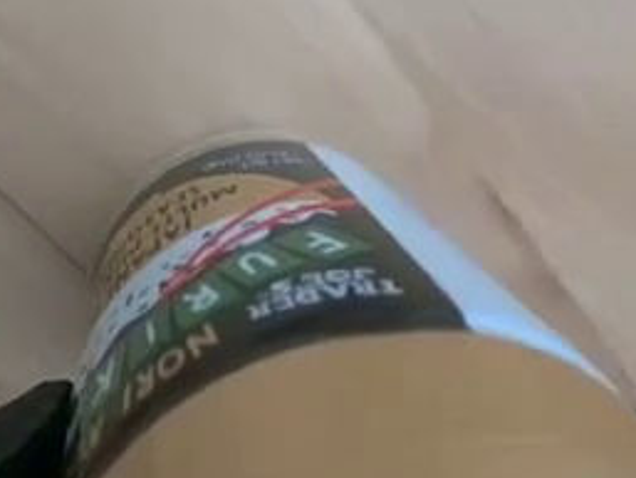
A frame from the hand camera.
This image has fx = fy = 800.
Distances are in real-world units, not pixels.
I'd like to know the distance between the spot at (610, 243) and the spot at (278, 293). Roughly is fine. approx. 5 in
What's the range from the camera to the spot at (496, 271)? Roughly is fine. approx. 7 in
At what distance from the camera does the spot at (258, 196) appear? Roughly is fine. approx. 4 in
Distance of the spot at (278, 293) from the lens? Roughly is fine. approx. 3 in
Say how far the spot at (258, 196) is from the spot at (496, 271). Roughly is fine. approx. 3 in
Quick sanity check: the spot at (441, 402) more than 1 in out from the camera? yes
